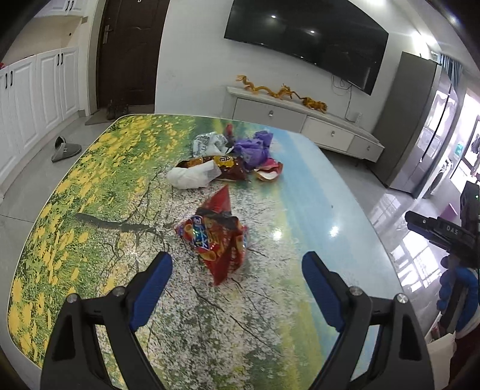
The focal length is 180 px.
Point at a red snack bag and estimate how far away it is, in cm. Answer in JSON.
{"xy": [217, 236], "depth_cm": 16.6}
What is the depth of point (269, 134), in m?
0.327
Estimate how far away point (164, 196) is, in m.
0.239
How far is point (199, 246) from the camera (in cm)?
17.5
